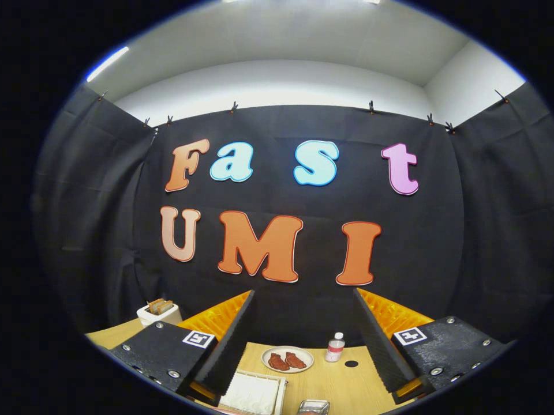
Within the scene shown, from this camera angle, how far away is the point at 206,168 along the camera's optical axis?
2.856 ft

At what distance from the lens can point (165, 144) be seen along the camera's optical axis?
1001mm

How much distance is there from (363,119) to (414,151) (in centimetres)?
30.7

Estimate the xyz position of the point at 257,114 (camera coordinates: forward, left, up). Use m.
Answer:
(0.886, 0.118, 0.558)

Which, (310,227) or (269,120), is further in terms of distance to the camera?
(269,120)

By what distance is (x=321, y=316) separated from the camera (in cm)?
62.1

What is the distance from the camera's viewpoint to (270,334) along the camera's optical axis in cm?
64.3

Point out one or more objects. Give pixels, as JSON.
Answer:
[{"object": "rack", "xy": [253, 393]}, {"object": "table", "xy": [358, 383]}]

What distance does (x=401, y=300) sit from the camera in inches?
21.99

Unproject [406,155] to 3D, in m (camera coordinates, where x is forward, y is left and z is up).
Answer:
(0.677, -0.571, 0.282)

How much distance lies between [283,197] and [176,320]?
2.494 feet

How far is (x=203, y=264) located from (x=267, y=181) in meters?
0.508

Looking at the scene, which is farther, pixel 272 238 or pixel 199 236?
pixel 199 236

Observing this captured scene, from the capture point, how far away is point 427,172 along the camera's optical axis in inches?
25.21

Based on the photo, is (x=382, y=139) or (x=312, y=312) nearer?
(x=312, y=312)

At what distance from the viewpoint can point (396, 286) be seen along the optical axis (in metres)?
0.580

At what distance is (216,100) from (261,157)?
2.998 feet

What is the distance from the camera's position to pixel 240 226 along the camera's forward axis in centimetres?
76.0
